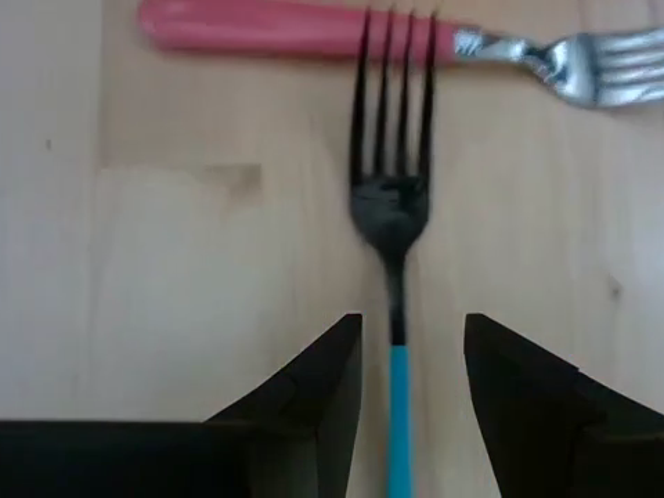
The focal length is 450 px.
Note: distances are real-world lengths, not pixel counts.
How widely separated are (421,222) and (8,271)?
0.117 metres

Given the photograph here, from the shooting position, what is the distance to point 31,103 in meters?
0.139

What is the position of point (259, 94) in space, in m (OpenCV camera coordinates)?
(-0.022, -0.048, 0.142)

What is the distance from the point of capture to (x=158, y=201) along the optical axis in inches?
5.33

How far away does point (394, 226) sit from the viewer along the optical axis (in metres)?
0.133

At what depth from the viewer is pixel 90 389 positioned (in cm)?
12.6

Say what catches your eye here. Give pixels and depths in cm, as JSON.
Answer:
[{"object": "red fork", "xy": [450, 35], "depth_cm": 13.9}, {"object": "blue fork", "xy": [394, 208], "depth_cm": 13.3}]

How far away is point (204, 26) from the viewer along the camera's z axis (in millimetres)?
139

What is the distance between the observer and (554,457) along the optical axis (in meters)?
0.062

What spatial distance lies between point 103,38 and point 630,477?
168 millimetres

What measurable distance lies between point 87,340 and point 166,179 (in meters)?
0.050

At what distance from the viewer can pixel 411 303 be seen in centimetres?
13.3

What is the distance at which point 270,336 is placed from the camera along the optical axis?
13.0 cm

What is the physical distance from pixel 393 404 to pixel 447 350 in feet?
0.074

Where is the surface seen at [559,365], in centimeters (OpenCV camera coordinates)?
(3.9, 2.0, 7.3)
